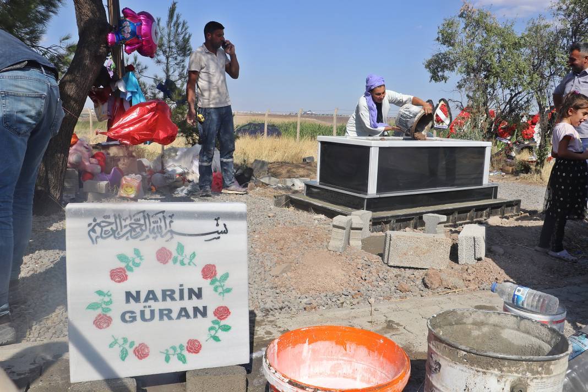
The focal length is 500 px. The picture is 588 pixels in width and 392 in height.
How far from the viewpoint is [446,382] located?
2.00 meters

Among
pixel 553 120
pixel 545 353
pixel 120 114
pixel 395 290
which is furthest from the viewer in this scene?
pixel 553 120

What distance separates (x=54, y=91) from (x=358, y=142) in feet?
13.9

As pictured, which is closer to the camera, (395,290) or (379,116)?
(395,290)

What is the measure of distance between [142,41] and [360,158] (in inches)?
118

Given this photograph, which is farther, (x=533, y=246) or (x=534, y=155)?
(x=534, y=155)

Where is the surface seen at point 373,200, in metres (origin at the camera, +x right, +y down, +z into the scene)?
(1.01, 0.06, 6.39)

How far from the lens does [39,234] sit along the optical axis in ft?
16.6

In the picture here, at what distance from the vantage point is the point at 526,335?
228 cm

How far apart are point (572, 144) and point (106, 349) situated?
4468 mm

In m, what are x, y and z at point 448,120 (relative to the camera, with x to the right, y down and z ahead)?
(2.64, -1.29, 8.59)

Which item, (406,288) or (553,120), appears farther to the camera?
(553,120)

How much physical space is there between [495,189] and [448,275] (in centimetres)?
367

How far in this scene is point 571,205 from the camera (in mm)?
5098

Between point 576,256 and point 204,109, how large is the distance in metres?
5.05

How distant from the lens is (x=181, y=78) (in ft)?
32.3

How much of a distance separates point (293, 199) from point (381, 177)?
142 centimetres

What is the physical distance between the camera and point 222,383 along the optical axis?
247cm

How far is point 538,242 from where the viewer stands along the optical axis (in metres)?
5.73

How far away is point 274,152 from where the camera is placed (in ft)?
48.5

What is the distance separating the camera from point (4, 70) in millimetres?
2770

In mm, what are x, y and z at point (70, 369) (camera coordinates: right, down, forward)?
(-1072, 832, 2404)

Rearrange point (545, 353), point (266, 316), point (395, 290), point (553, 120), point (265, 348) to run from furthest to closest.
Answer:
point (553, 120)
point (395, 290)
point (266, 316)
point (265, 348)
point (545, 353)
